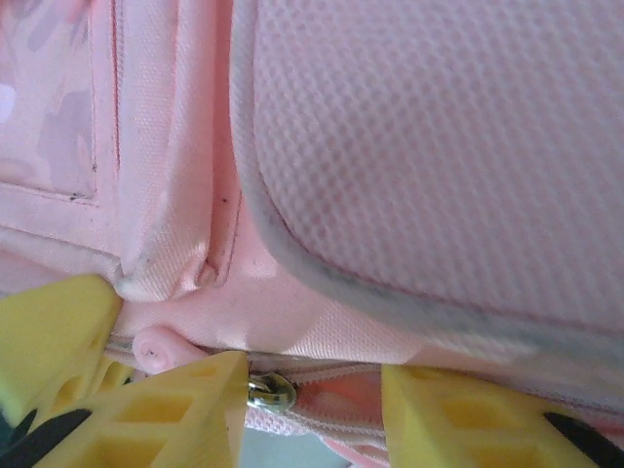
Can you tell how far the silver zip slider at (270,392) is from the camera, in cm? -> Looks like 9.1 cm.
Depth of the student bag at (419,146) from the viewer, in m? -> Maybe 0.064 m.
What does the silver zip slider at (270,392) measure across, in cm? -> 1.1 cm, roughly.
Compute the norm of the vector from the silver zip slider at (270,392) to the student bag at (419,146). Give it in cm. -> Somewhere around 6.6 cm.
